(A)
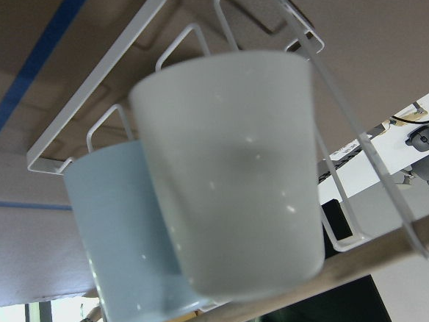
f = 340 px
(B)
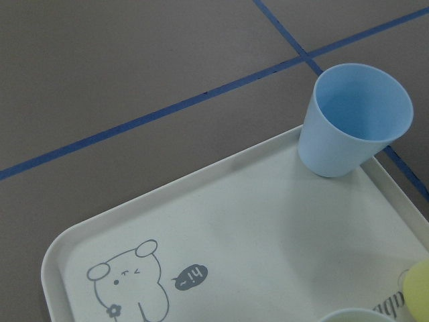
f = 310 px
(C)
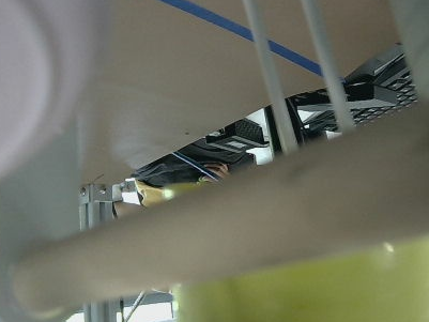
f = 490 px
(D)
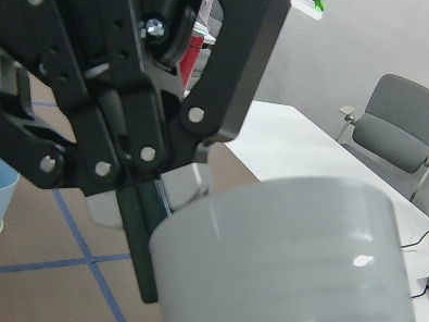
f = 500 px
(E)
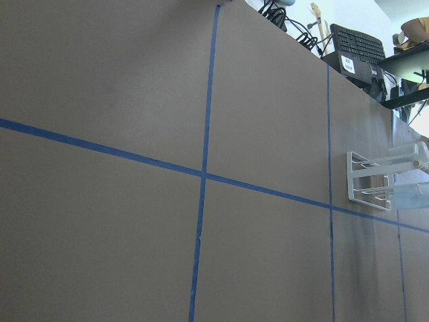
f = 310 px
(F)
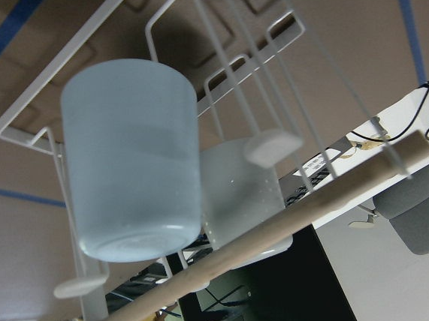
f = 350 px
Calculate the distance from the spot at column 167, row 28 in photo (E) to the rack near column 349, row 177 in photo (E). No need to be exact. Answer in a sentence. The real-world distance between the spot at column 167, row 28 in photo (E) and the rack near column 349, row 177 in photo (E) is approximately 0.60 m.
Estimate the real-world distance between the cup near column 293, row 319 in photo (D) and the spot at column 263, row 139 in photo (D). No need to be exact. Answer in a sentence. Measured in 3D, the distance from the cup near column 293, row 319 in photo (D) to the spot at column 263, row 139 in photo (D) is 1.34 m.
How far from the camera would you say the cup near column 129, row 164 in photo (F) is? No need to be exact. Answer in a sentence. The camera is separated from the cup near column 129, row 164 in photo (F) by 0.16 m.
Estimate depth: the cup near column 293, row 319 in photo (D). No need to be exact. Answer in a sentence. The cup near column 293, row 319 in photo (D) has a depth from the camera of 0.13 m.
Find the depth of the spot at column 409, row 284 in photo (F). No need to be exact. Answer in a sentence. The spot at column 409, row 284 in photo (F) is at a depth of 2.03 m.
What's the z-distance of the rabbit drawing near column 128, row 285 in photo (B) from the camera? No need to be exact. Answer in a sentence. The z-distance from the camera to the rabbit drawing near column 128, row 285 in photo (B) is 0.25 m.
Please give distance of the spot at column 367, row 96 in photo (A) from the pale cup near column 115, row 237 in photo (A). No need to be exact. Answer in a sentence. In the real scene, the spot at column 367, row 96 in photo (A) and the pale cup near column 115, row 237 in photo (A) are separated by 0.33 m, point to point.
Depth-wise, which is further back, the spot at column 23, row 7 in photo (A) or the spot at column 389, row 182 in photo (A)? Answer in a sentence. Measured from the camera, the farther of the spot at column 23, row 7 in photo (A) and the spot at column 389, row 182 in photo (A) is the spot at column 23, row 7 in photo (A).
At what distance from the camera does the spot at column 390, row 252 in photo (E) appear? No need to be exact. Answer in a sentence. Judging by eye, the spot at column 390, row 252 in photo (E) is 0.93 m from the camera.
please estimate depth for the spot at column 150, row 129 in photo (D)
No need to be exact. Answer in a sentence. From the lens, the spot at column 150, row 129 in photo (D) is about 0.17 m away.
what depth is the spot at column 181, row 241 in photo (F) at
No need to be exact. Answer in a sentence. The estimated depth of the spot at column 181, row 241 in photo (F) from the camera is 0.18 m.
